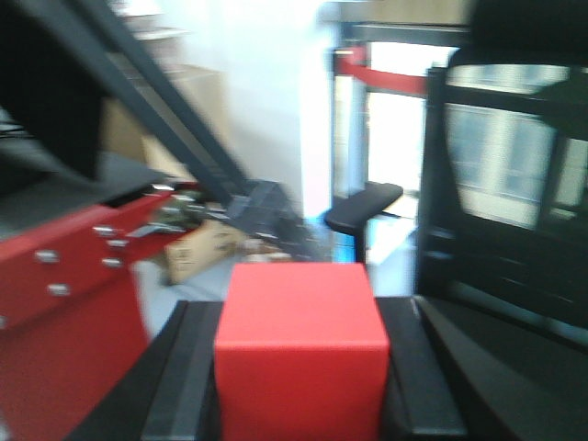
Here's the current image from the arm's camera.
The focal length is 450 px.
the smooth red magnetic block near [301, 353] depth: 8.3 centimeters
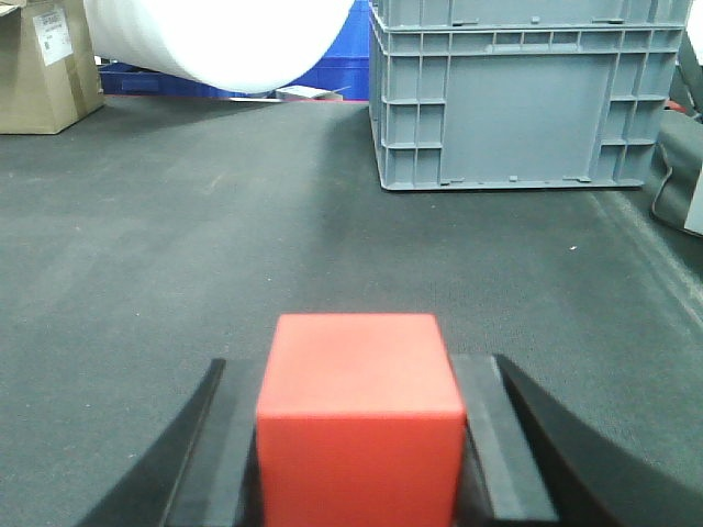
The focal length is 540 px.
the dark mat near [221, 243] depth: 70.6 centimeters
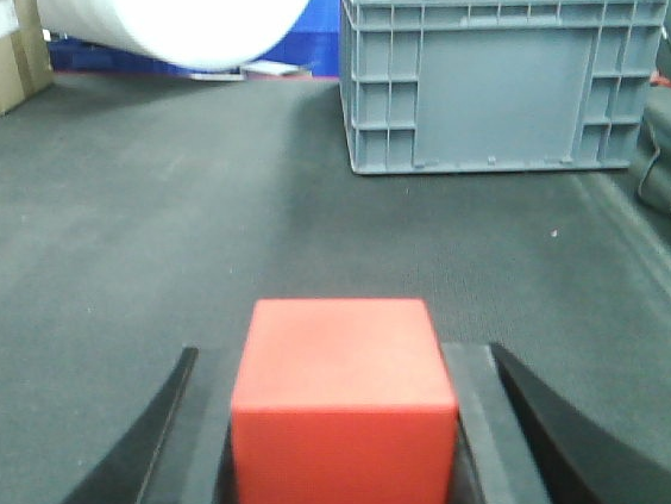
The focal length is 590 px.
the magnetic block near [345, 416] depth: 8.9 centimeters
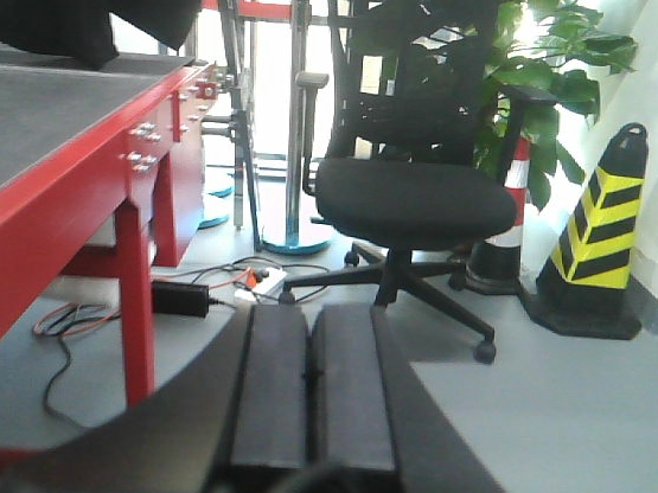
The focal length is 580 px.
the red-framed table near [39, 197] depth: 51.3 centimeters
